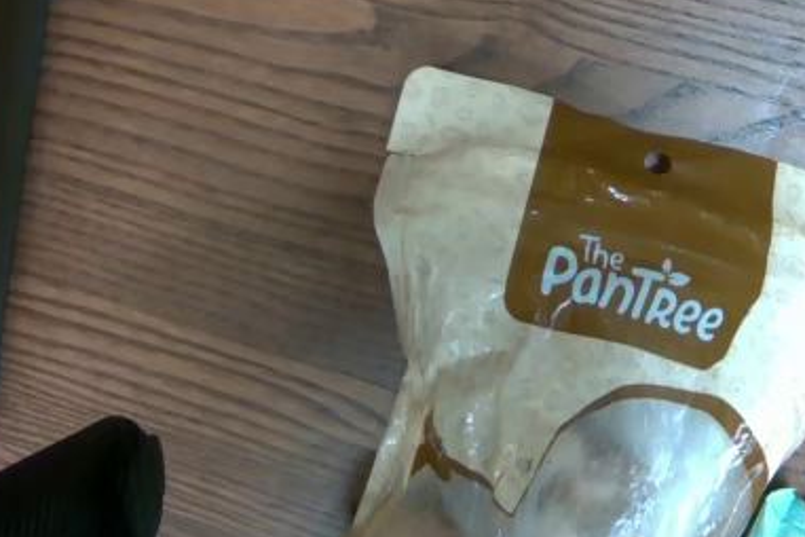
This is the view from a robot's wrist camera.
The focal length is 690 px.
what's the side-to-side gap from the fingers to the brown paper snack pouch 4.4 centimetres to the right
Teleop check — nudging the hand 5 centimetres forward, would it still be short of the brown paper snack pouch? Answer yes or no. Yes
